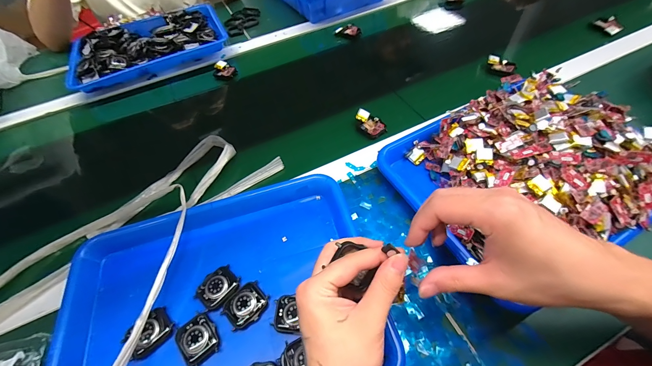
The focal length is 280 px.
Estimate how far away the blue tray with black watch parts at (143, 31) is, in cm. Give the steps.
Opposite edges: (65, 78), (226, 31)
Physical span ≈ 39.7 cm
Span in pixels = √((226 - 65)² + (78 - 31)²) = 168 px
Depth = focal length · physical span / span in pixels = 280 · 39.7 / 168 = 66.2 cm
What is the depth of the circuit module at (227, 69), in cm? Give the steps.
Opposite edges: (213, 72), (238, 72)
Physical span ≈ 5.2 cm
Span in pixels = 238 - 213 = 25 px
Depth = focal length · physical span / span in pixels = 280 · 5.2 / 25 = 58.2 cm
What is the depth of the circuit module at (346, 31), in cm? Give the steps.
Opposite edges: (334, 35), (360, 28)
Physical span ≈ 6.4 cm
Span in pixels = √((360 - 334)² + (35 - 28)²) = 27 px
Depth = focal length · physical span / span in pixels = 280 · 6.4 / 27 = 66.4 cm
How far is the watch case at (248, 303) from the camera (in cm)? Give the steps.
Opposite edges: (228, 320), (263, 292)
Physical span ≈ 4.9 cm
Span in pixels = √((263 - 228)² + (320 - 292)²) = 45 px
Depth = focal length · physical span / span in pixels = 280 · 4.9 / 45 = 30.5 cm
